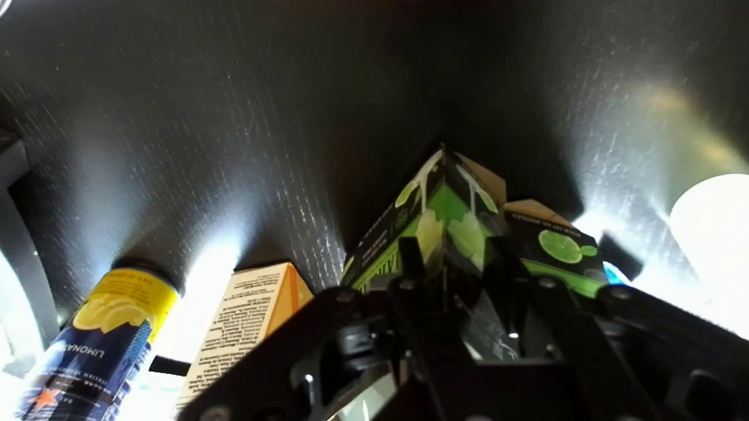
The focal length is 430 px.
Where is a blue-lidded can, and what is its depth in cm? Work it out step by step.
Location: (79, 379)
Edges: (60, 332), (134, 375)
Apparent size = sqrt((134 - 60)^2 + (375 - 332)^2) = 86 px
Physical size ≈ 5.1 cm
Distance from the camera = focal length * physical size / apparent size = 430 * 5.1 / 86 = 25.5 cm
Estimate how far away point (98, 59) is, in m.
0.212
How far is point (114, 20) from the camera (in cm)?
19.9
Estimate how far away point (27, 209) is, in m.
0.287
